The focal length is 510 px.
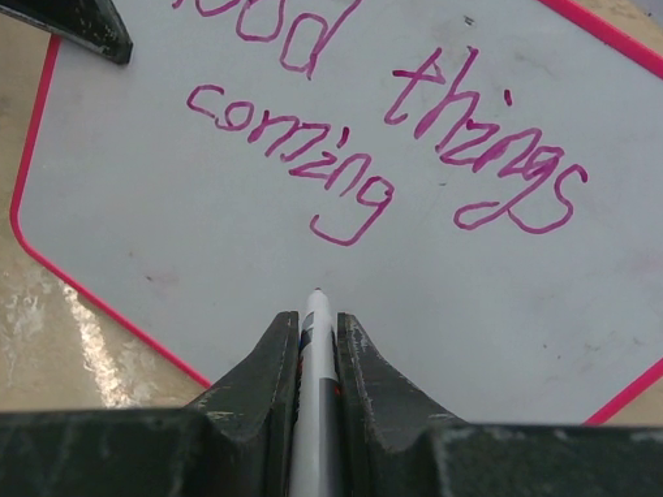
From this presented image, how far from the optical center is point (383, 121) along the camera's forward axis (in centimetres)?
22.9

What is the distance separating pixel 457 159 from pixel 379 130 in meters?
0.037

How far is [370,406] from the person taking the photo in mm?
84

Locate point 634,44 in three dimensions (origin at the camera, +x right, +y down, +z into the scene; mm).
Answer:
(112, -75, 190)

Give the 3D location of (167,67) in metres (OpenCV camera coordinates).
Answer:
(-0.082, -0.091, 0.257)

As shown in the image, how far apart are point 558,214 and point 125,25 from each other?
0.225m

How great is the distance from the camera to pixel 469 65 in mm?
210

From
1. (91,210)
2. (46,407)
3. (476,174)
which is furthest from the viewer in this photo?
(46,407)

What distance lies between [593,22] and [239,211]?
0.175 m

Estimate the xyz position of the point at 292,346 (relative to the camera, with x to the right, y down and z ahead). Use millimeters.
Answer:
(-9, 22, 113)

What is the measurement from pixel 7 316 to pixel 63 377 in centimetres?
6.6

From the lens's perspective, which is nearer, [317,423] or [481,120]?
[317,423]

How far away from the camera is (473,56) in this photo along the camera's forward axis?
0.209 m

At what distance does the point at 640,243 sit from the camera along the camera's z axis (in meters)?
0.208

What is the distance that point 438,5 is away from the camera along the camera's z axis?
20.9 cm

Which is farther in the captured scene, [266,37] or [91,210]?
[91,210]

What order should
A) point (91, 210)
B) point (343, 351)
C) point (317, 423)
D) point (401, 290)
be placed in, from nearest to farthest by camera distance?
point (317, 423)
point (343, 351)
point (401, 290)
point (91, 210)

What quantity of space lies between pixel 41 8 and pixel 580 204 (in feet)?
0.882

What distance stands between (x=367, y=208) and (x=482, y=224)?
0.172 feet

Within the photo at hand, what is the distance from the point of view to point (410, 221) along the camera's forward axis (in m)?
0.238

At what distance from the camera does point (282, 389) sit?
8.9 cm

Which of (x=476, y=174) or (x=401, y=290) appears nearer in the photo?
(x=476, y=174)

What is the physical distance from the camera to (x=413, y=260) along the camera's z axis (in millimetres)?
244
